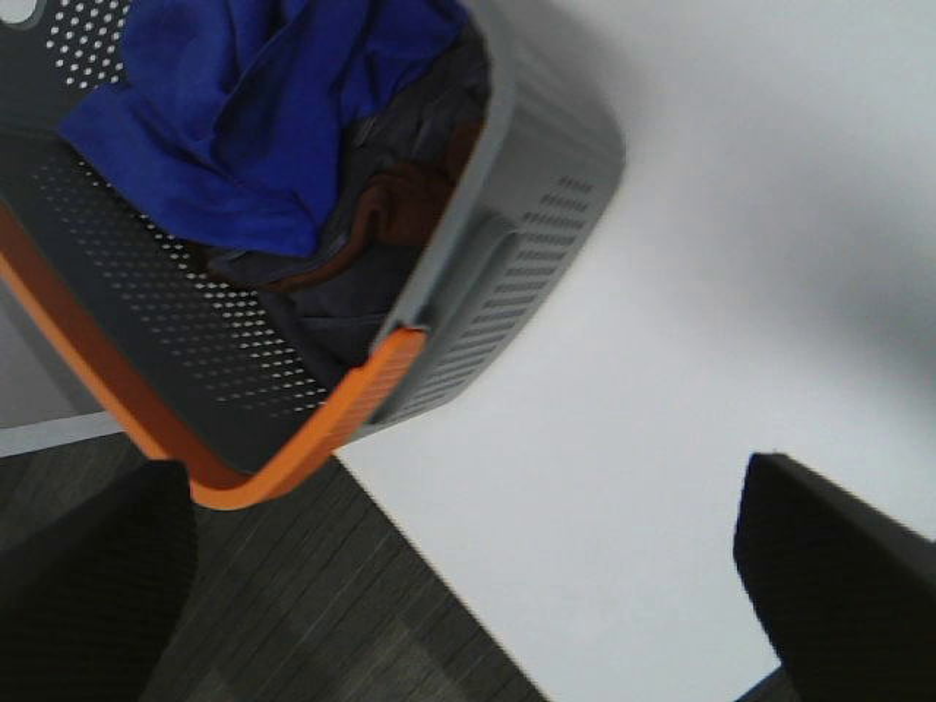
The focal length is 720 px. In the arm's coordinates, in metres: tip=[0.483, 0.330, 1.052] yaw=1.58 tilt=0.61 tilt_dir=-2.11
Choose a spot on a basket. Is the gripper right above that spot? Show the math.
Basket: pixel (497, 249)
Where the gripper would land: (750, 351)
Offset right in the image ≈ -0.089 m
Offset up in the image ≈ 0.052 m
Image right, in the arm's axes = (cos(yaw), sin(yaw)) = (cos(1.58), sin(1.58)) = (-0.009, 1.000)
Image up, in the arm's axes = (-sin(yaw), cos(yaw)) = (-1.000, -0.009)
Move = offset right × image right + offset up × image up = -0.089 × (-0.009, 1.000) + 0.052 × (-1.000, -0.009) = (-0.051, -0.089) m
Goal = tip + move = (0.483, 0.330) + (-0.051, -0.089) = (0.432, 0.241) m
Length of the move = √((-0.051)² + (-0.089)²) = 0.103 m
Lined up (within 0.02 m)? 0.103 ≥ 0.02, so no
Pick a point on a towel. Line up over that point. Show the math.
Towel: pixel (265, 119)
Where the gripper would land: (750, 351)
Offset right in the image ≈ -0.266 m
Offset up in the image ≈ 0.131 m
Image right, in the arm's axes = (cos(yaw), sin(yaw)) = (cos(1.58), sin(1.58)) = (-0.009, 1.000)
Image up, in the arm's axes = (-sin(yaw), cos(yaw)) = (-1.000, -0.009)
Move = offset right × image right + offset up × image up = -0.266 × (-0.009, 1.000) + 0.131 × (-1.000, -0.009) = (-0.129, -0.267) m
Goal = tip + move = (0.483, 0.330) + (-0.129, -0.267) = (0.354, 0.063) m
Length of the move = √((-0.129)² + (-0.267)²) = 0.297 m
Lined up before moving (within 0.02 m)? 0.297 ≥ 0.02, so no
